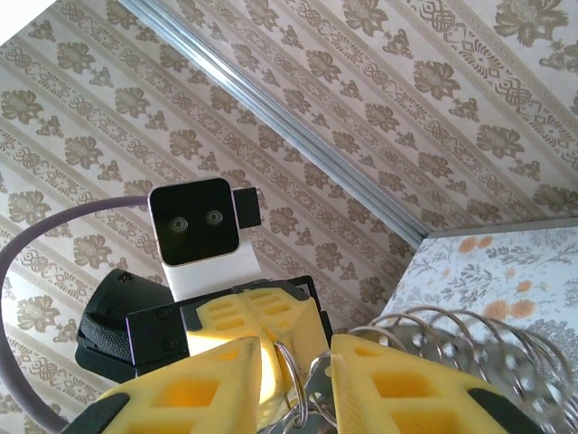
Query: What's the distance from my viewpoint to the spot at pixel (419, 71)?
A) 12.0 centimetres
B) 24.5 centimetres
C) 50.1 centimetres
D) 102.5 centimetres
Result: C
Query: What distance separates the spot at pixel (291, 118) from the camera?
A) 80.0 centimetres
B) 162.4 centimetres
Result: A
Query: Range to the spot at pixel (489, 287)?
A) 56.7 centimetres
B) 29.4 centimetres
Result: A
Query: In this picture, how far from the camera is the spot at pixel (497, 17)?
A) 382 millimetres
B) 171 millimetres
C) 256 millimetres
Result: A
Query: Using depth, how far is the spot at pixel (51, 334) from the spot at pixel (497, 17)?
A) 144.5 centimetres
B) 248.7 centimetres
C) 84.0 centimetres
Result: C
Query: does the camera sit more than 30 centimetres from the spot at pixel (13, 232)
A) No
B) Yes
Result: B
